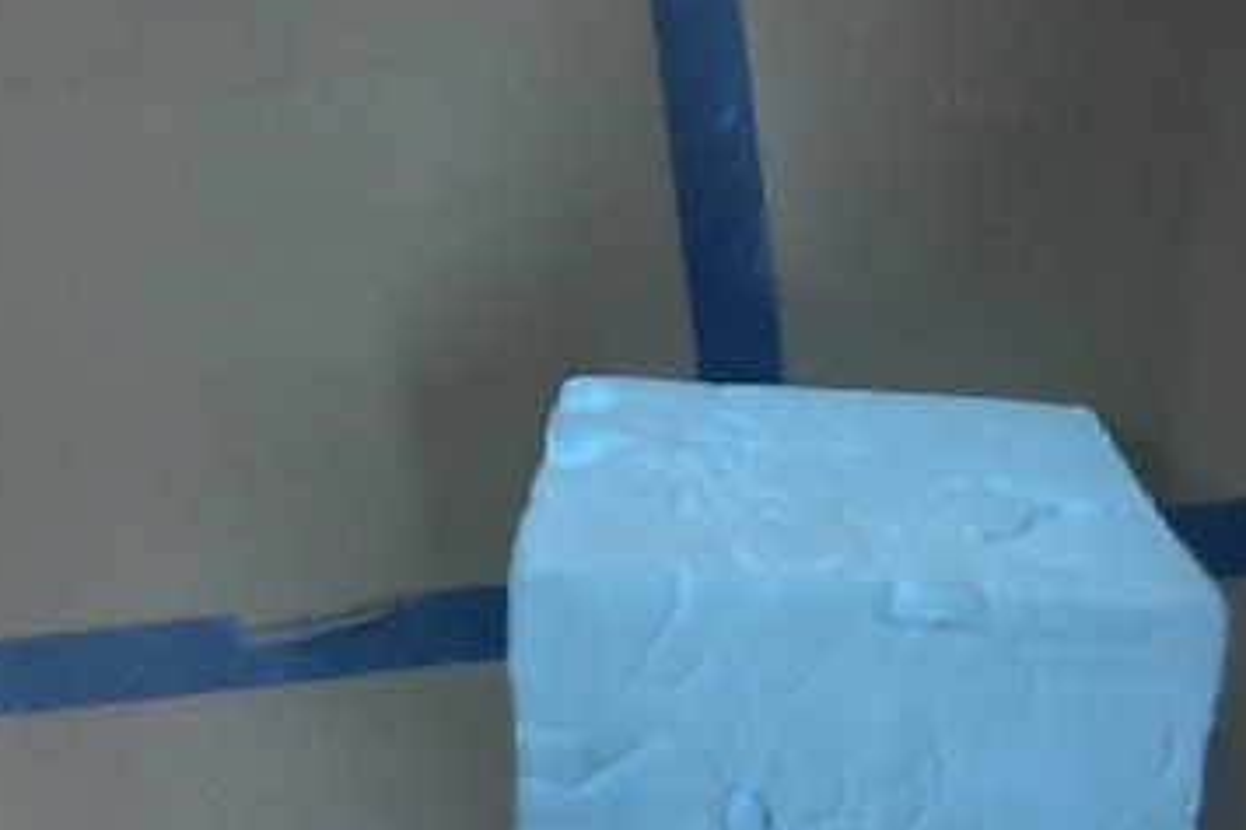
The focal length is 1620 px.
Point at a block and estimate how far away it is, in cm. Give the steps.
Pixel: (862, 660)
Opposite edges: (519, 759), (1201, 772)
Apparent span = √((1201 − 519)² + (772 − 759)²) = 682 px
Actual span ≈ 5.6 cm
Depth = focal length × actual span ÷ apparent span = 1620 × 5.6 ÷ 682 = 13.3 cm
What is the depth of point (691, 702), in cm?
13.4
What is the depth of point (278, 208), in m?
0.18
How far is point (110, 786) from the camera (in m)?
0.20
